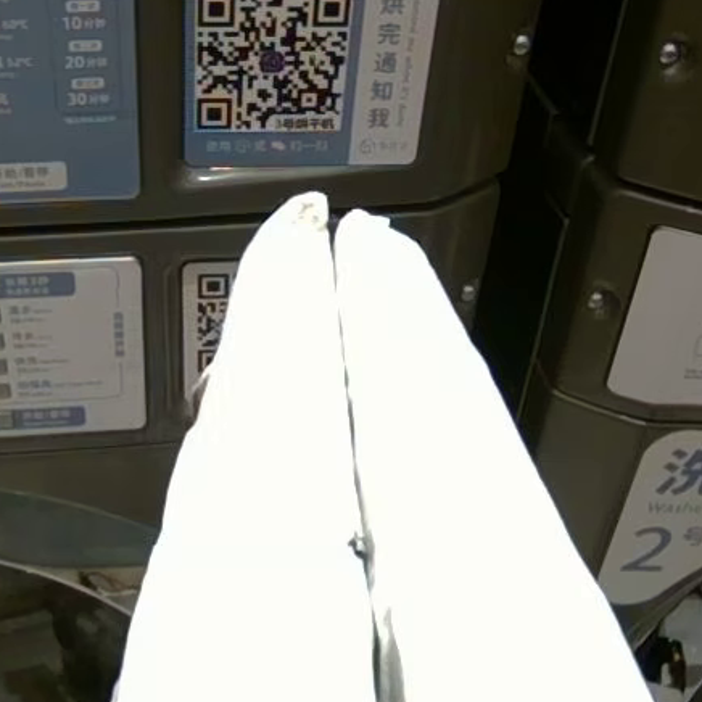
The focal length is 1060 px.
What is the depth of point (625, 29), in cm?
46.0
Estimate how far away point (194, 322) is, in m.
0.494
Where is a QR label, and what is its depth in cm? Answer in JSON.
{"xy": [272, 41], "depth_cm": 41.2}
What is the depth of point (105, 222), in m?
0.452
